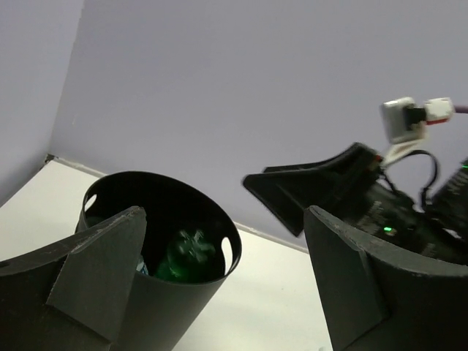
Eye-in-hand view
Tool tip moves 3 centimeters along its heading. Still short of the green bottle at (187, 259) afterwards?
Yep.

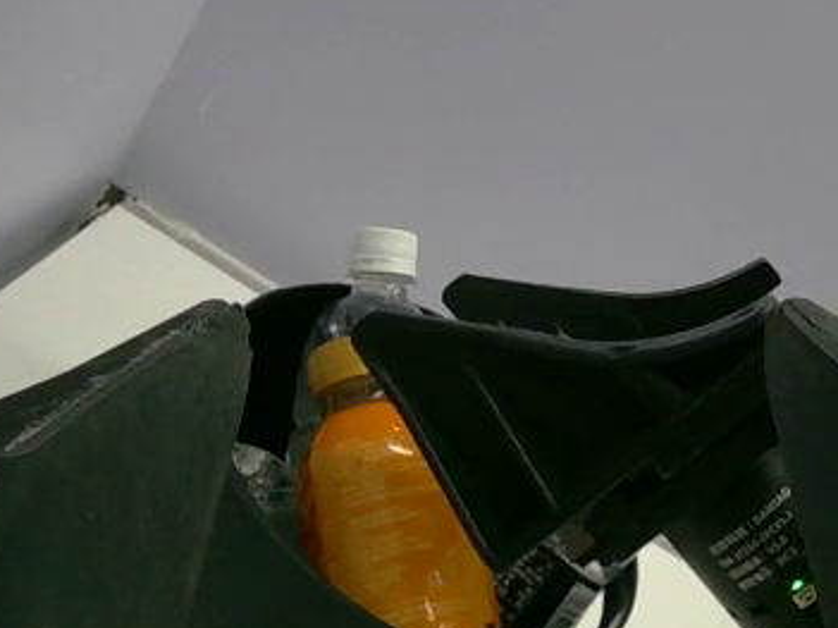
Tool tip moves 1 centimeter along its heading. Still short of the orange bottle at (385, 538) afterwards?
Yep.

